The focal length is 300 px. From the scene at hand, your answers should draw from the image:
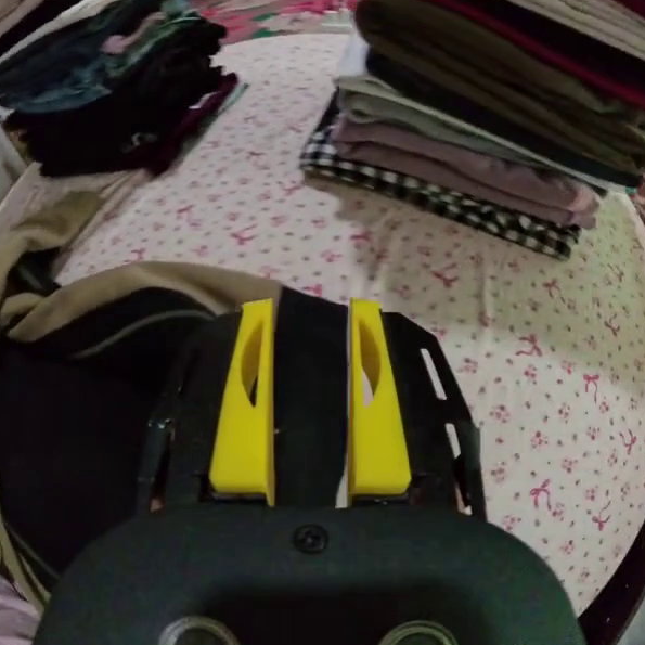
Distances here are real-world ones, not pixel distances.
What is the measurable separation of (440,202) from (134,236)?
0.45 m

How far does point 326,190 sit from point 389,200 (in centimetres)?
9.0

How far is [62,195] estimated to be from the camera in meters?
0.46

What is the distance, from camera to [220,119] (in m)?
0.49

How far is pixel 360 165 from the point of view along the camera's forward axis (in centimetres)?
37.1

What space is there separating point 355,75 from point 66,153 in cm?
57.2

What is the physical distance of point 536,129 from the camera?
230mm

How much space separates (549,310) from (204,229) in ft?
1.56

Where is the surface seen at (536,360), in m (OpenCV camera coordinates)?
(0.252, 0.047, 0.309)

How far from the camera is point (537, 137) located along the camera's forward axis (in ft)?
0.79

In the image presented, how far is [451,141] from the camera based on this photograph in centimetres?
29.9

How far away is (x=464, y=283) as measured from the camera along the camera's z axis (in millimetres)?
348

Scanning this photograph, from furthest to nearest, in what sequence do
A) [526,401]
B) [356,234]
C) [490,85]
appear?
[356,234] → [526,401] → [490,85]

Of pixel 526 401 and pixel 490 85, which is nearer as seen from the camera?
pixel 490 85

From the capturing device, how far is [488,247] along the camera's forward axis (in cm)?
36.5

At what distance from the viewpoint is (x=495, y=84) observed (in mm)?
206

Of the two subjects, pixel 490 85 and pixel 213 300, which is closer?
pixel 490 85

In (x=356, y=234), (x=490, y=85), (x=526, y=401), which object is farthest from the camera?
(x=356, y=234)

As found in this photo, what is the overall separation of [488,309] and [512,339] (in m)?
0.05

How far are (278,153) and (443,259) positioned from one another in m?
0.31

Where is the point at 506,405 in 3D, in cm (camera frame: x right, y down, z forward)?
(20.1, 9.3, 29.4)

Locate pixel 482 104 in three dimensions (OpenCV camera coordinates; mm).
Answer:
(165, -214, 233)

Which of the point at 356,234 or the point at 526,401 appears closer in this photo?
the point at 526,401
